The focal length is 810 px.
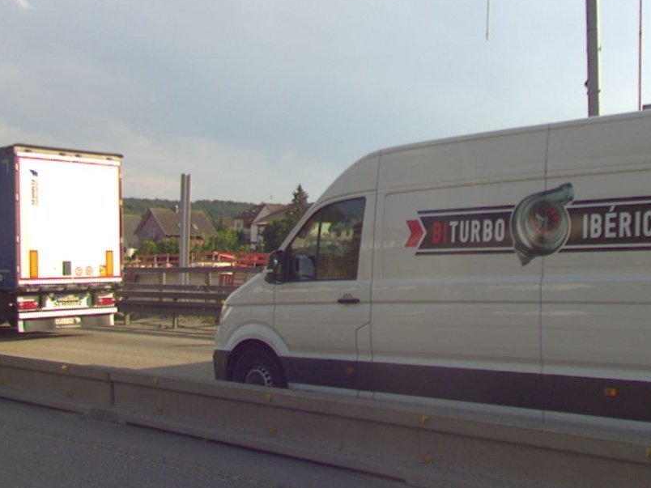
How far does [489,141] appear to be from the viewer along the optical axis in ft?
20.7

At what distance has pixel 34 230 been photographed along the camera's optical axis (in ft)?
53.7

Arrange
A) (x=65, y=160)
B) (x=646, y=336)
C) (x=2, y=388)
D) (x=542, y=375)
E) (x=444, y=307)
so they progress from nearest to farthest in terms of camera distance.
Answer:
(x=646, y=336)
(x=542, y=375)
(x=444, y=307)
(x=2, y=388)
(x=65, y=160)

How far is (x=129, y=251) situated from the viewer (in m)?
18.1

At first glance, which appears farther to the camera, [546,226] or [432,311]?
[432,311]

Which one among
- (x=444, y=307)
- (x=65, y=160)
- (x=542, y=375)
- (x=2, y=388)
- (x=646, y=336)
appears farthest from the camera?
(x=65, y=160)

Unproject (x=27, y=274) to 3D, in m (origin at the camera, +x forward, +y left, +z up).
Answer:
(16.30, 6.01, -0.61)

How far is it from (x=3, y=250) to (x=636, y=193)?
1425 centimetres

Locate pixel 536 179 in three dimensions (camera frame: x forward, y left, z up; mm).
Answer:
(5954, -1551, 460)

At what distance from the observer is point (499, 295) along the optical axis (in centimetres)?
606

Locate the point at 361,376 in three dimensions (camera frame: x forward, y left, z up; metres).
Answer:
(6.86, -0.31, -1.10)

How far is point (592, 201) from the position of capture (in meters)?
5.68

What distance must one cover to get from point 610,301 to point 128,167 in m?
14.4

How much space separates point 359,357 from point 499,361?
54.1 inches

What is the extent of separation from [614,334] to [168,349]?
435 inches

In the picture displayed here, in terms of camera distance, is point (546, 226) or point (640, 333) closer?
point (640, 333)

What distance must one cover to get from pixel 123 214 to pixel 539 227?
13.4 meters

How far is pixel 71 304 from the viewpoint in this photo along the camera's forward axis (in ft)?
56.3

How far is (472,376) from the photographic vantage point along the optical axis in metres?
6.21

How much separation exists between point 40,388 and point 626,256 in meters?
6.30

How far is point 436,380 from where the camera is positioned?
638 centimetres

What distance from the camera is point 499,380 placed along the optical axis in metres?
6.05
